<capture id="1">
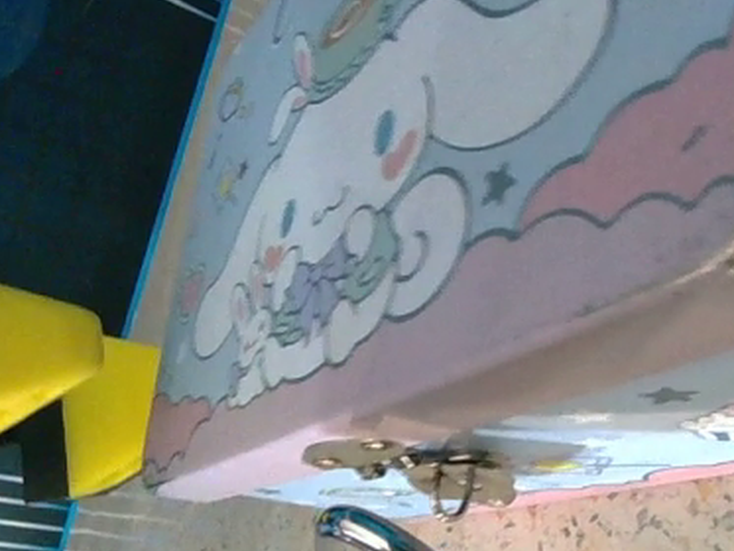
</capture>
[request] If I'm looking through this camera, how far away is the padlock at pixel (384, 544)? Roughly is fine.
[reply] 8 centimetres
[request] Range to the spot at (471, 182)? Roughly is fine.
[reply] 10 centimetres
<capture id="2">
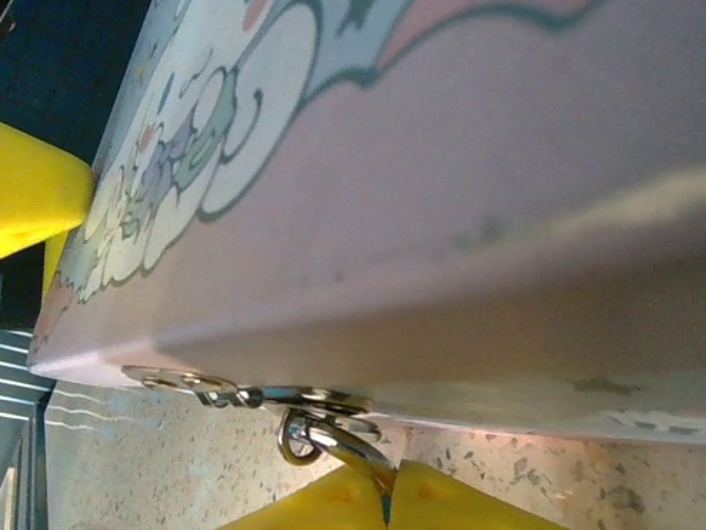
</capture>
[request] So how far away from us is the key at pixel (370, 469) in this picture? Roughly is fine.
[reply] 8 centimetres
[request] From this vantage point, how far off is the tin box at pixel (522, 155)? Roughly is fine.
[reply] 2 centimetres
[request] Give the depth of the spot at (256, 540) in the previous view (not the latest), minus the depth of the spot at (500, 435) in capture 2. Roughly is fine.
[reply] 19 centimetres
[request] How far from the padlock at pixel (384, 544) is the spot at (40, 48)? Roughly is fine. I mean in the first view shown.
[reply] 68 centimetres
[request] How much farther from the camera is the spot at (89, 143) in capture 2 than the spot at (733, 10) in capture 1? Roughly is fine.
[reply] 54 centimetres
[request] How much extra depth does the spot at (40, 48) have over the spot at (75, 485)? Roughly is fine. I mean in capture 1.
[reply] 41 centimetres
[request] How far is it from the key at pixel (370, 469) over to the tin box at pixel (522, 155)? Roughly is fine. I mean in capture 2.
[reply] 7 centimetres
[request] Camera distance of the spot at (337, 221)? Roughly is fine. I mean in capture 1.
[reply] 13 centimetres
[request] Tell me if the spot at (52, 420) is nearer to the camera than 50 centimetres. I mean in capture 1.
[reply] Yes
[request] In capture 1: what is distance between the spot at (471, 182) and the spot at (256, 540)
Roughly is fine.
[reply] 24 centimetres
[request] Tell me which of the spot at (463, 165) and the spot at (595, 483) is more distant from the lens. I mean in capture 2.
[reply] The spot at (595, 483)
